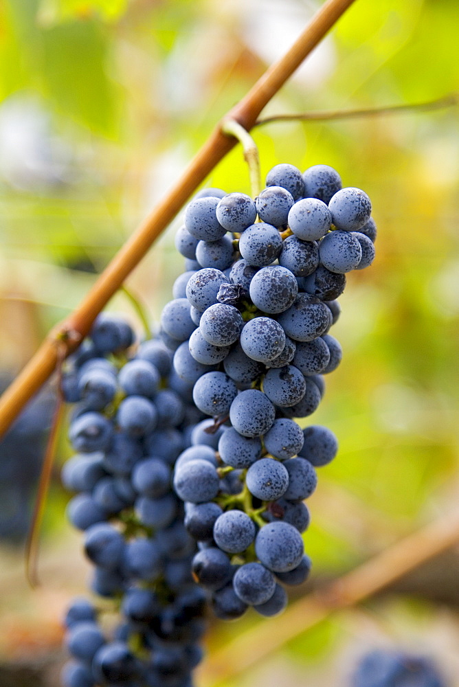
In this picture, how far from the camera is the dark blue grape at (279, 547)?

Approximately 273 millimeters.

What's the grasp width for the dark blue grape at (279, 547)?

I'd put it at 16 millimeters.

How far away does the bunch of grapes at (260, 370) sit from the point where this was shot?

Depth: 272 millimeters.

